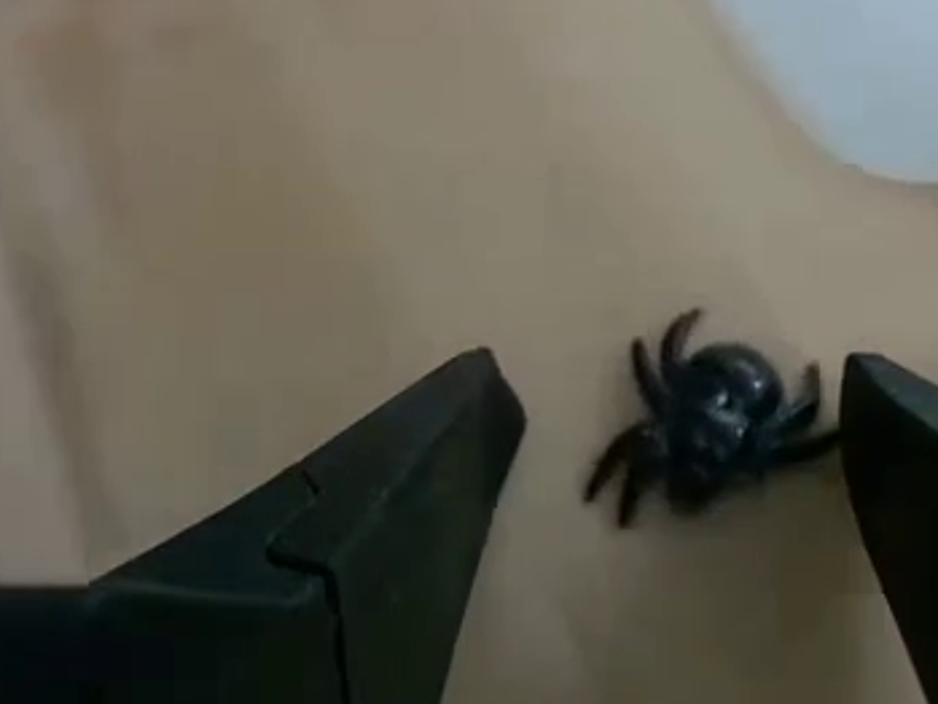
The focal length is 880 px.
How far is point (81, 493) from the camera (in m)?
0.10
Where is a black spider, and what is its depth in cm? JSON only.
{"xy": [705, 417], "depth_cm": 10.8}
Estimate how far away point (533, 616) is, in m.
0.10
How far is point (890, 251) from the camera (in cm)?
12.2
